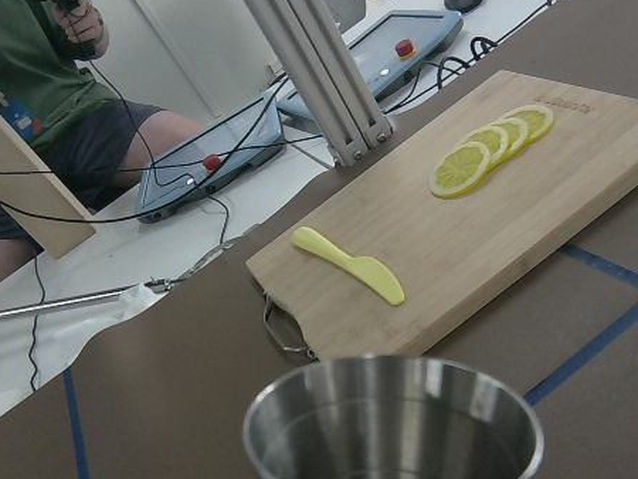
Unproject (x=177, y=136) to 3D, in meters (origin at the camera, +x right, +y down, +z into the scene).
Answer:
(-0.302, -0.219, 1.436)

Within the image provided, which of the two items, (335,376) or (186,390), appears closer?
(335,376)

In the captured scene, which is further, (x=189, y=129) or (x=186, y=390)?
(x=189, y=129)

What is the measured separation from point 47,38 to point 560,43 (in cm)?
127.5

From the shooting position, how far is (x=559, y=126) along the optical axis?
1.824 ft

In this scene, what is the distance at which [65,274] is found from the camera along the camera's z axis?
1173 millimetres

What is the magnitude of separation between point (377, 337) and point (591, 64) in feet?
1.20

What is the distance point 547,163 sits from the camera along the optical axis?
0.53 metres

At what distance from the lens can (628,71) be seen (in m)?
0.60

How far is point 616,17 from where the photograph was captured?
2.238ft

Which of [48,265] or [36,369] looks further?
[48,265]

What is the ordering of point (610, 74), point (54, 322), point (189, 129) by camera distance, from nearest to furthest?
point (610, 74) → point (54, 322) → point (189, 129)

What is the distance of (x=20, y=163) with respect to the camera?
118.4 centimetres

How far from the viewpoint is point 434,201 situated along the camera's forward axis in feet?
1.85

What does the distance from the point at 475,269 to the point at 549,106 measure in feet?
0.66

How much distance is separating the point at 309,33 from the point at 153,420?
38.6 cm

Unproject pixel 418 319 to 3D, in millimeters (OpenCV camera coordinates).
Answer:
(70, 56, 461)

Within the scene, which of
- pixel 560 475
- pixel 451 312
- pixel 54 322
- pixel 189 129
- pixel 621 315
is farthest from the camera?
pixel 189 129

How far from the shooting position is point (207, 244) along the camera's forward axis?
99.3cm

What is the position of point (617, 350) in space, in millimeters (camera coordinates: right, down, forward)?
(176, 65, 382)

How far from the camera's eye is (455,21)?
1.09 meters

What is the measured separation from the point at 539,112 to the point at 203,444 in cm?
39.8

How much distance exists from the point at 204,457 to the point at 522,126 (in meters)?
0.38
